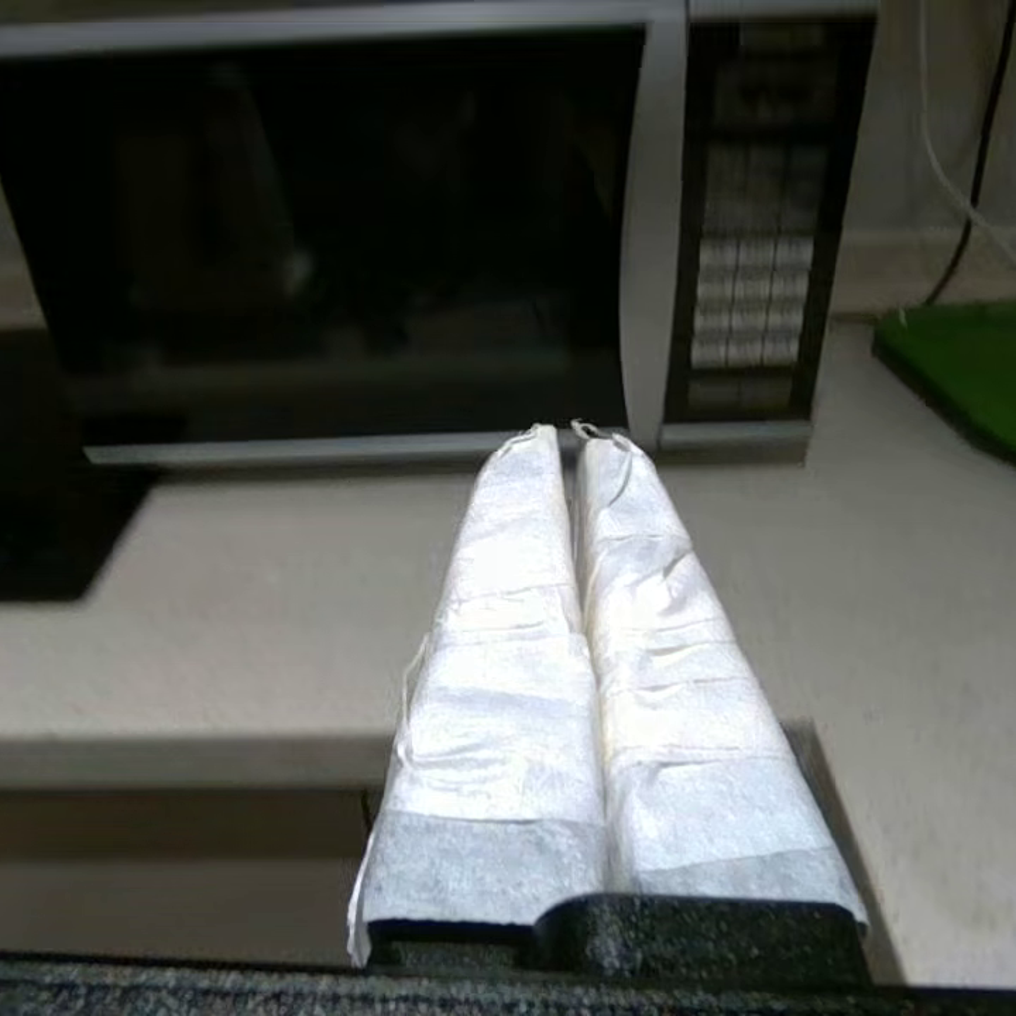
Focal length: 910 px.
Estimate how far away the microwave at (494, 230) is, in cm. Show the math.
Physical span ≈ 47.4 cm
Opposite edges: (17, 236), (839, 226)
Span in the image = √((839 - 17)² + (236 - 226)²) = 822 px
Distance from the camera = focal length · physical span / span in the image = 910 · 47.4 / 822 = 52.5 cm
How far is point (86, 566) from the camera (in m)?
0.553
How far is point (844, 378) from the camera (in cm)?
68.3
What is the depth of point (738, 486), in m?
0.586
